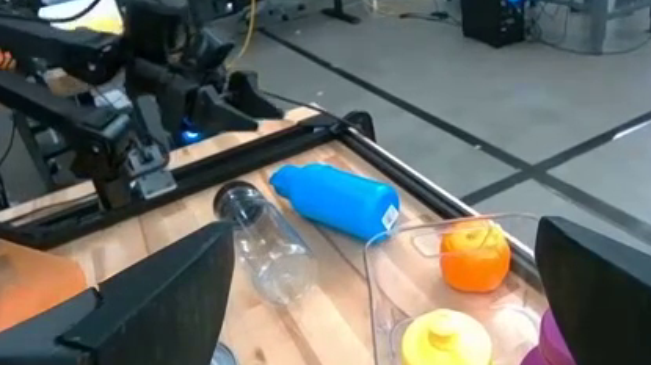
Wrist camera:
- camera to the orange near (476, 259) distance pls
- 1.7 feet
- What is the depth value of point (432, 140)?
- 8.0 feet
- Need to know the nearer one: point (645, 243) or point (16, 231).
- point (16, 231)
